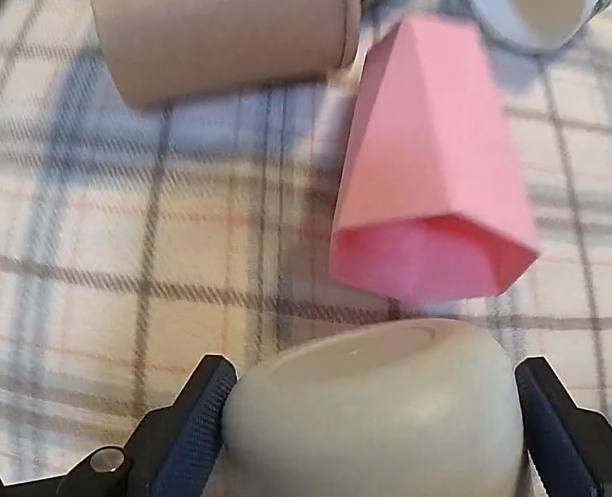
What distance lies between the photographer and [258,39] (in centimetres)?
15.6

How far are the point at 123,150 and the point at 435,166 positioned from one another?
0.417ft

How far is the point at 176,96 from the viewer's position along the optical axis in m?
0.179

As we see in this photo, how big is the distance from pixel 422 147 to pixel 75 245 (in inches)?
5.18

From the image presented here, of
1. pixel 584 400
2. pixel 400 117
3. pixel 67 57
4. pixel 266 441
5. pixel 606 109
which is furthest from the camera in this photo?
pixel 606 109

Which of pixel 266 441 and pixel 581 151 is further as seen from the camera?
pixel 581 151

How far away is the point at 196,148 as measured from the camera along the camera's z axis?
19.0cm

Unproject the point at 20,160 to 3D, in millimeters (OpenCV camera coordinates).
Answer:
(-125, -37, 181)

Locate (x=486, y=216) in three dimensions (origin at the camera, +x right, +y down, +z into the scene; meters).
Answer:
(0.048, -0.008, 0.121)

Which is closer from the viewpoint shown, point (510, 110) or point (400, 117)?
point (400, 117)

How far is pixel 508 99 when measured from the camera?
215 mm

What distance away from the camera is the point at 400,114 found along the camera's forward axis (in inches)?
5.53

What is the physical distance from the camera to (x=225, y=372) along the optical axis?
113 millimetres

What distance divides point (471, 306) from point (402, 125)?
8.0cm

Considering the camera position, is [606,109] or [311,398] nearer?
[311,398]

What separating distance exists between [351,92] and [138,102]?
9.2cm

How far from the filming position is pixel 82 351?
0.160 metres

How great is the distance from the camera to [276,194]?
186 mm

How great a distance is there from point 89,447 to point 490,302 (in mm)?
162

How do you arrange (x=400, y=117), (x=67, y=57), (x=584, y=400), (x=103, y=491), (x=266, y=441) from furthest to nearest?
(x=67, y=57), (x=584, y=400), (x=400, y=117), (x=266, y=441), (x=103, y=491)

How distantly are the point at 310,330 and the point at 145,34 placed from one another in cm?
11.7

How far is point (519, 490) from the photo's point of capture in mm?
84

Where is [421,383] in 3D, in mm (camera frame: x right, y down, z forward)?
(22, 26, 88)
